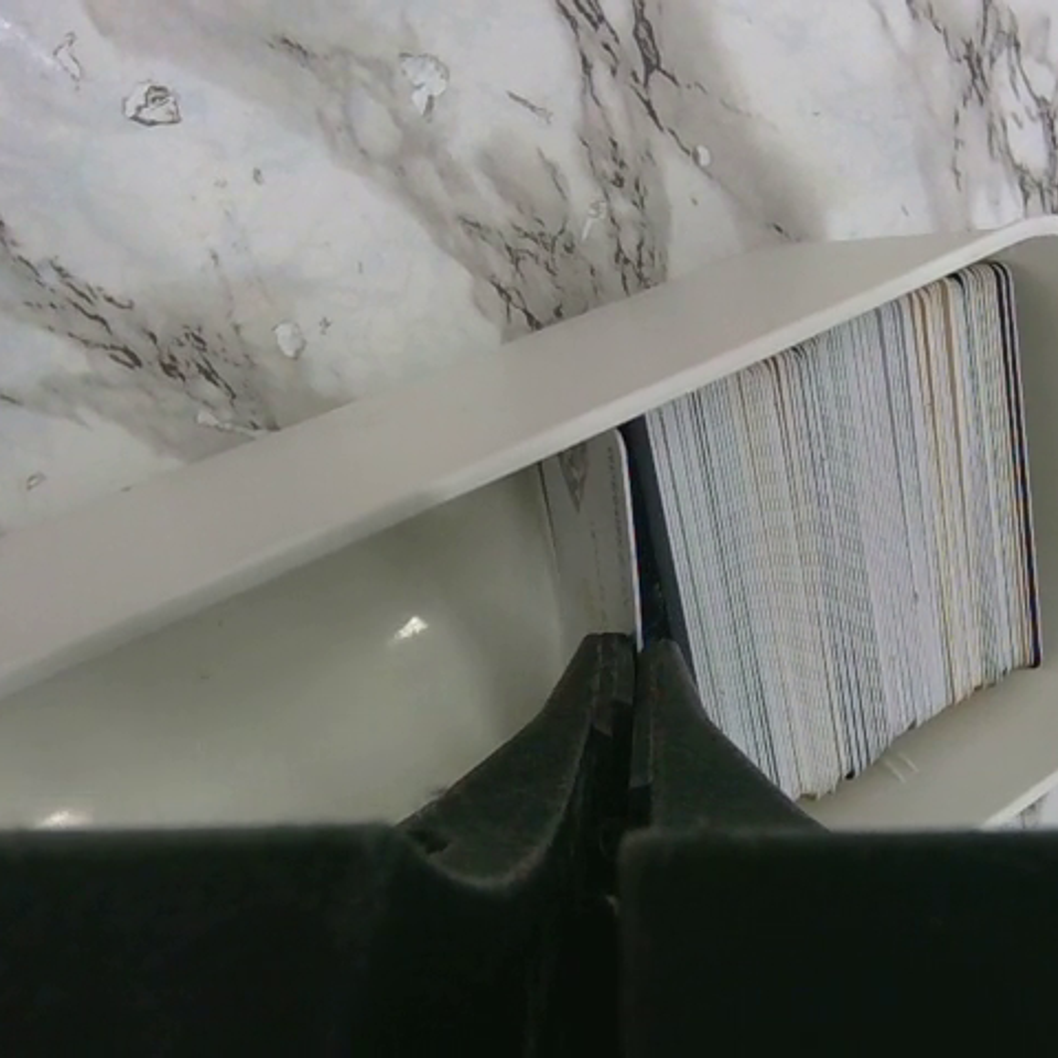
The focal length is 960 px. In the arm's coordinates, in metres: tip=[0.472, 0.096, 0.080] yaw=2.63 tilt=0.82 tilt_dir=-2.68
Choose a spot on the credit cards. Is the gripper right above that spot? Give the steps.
Credit cards: at (838, 549)
Where the gripper would land: (509, 579)
Offset right in the picture ≈ 0.041 m
Offset up in the picture ≈ 0.011 m
Picture right, in the arm's axes = (cos(yaw), sin(yaw)) = (cos(2.63), sin(2.63)) = (-0.872, 0.490)
Picture up, in the arm's axes = (-sin(yaw), cos(yaw)) = (-0.490, -0.872)
Move = offset right × picture right + offset up × picture up = 0.041 × (-0.872, 0.490) + 0.011 × (-0.490, -0.872) = (-0.041, 0.010) m
New position = tip + move = (0.472, 0.096) + (-0.041, 0.010) = (0.431, 0.106) m
Distance to move = √((-0.041)² + 0.010²) = 0.042 m
Lined up (within 0.02 m)? 0.042 ≥ 0.02, so no
